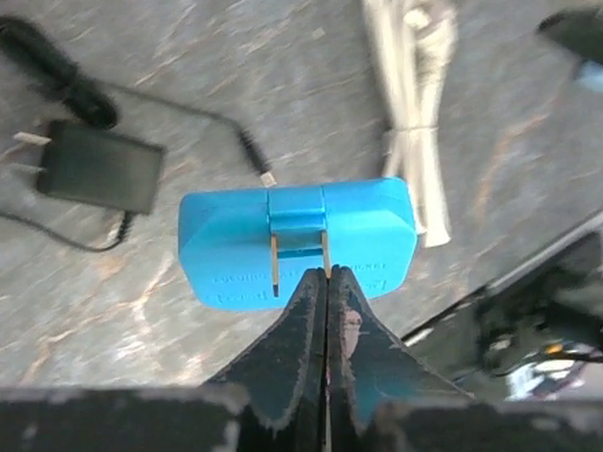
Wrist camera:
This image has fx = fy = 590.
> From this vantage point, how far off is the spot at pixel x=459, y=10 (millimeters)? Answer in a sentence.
The camera sees the spot at pixel x=459, y=10 at a depth of 424 mm.
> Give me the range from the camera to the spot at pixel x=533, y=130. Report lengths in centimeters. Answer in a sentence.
From the lens, the spot at pixel x=533, y=130 is about 50.0 cm away.
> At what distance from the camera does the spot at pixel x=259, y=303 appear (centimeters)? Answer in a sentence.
In this image, the depth of the spot at pixel x=259, y=303 is roughly 18.3 cm.
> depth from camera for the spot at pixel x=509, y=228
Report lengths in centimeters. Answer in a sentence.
In this image, the depth of the spot at pixel x=509, y=228 is roughly 49.9 cm.
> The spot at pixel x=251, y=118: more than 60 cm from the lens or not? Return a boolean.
false
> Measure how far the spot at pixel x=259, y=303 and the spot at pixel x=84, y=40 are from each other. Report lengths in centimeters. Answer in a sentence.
A straight line from the spot at pixel x=259, y=303 to the spot at pixel x=84, y=40 would be 17.2 cm long.
